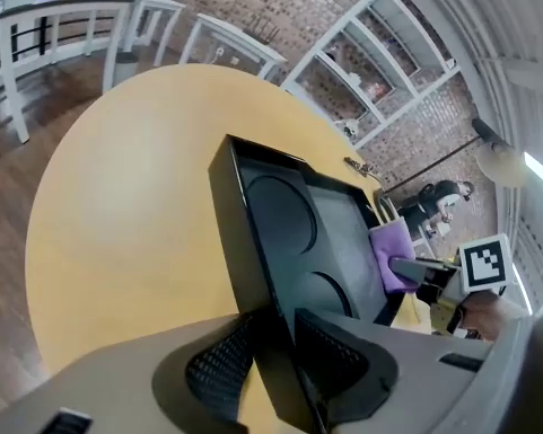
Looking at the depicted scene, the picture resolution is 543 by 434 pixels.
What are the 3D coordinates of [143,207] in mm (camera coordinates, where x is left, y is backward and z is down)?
(96, -112, -7)

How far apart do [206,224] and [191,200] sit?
25 mm

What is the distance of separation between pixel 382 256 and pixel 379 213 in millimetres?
239

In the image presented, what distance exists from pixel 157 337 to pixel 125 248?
0.064 m

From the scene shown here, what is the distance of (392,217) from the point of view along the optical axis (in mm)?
522

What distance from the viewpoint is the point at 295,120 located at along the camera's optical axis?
0.409 metres

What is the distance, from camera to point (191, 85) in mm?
226

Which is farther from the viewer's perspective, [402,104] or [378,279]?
[402,104]

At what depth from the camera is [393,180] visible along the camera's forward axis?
89.04 inches

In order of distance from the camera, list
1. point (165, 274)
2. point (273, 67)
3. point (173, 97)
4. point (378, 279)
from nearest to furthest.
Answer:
1. point (165, 274)
2. point (173, 97)
3. point (378, 279)
4. point (273, 67)

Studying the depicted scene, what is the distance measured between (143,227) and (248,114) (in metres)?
0.258

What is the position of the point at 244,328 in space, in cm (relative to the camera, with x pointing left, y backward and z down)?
(1.6, -8.9, 6.6)

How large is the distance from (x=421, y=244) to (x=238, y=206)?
2.985m

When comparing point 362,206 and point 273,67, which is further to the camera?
point 273,67

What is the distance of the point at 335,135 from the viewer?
608mm

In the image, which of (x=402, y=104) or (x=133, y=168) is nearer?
(x=133, y=168)

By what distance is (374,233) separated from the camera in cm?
27.3

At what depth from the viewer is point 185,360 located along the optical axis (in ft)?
0.161

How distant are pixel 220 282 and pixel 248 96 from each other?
371 mm

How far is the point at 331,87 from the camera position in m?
1.715

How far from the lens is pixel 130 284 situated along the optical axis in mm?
83

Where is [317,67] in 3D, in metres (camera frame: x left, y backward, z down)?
(-0.521, -1.599, -1.766)

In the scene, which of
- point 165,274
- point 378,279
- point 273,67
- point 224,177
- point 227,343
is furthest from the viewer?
point 273,67
